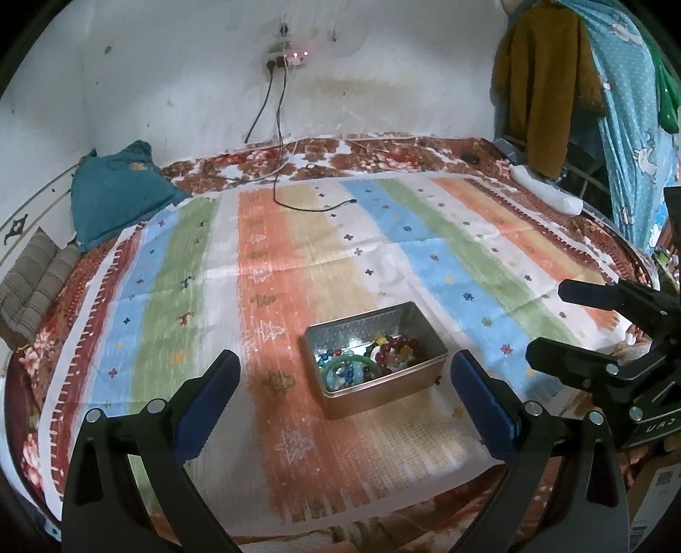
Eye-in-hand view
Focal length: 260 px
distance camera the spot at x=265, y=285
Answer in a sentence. The depth is 42.4 cm.
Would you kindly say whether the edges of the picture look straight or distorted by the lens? Distorted, with dark, curved corners
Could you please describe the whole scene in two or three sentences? A rectangular metal tin holding colourful beads and bangle-like items sits on a striped, multicoloured cloth with small star patterns. Dark gripper jaws reach in from the bottom and right edges. Behind the cloth are a pale wall with a plugged-in cable, a teal cushion on the left and hanging clothes on the right.
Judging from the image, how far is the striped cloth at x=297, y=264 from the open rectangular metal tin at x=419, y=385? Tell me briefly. About 30.3 cm.
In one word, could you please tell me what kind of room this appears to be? Bedroom
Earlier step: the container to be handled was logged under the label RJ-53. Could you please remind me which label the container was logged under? RJ-53
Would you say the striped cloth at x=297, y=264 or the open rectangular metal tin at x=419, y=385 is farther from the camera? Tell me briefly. Farther: the striped cloth
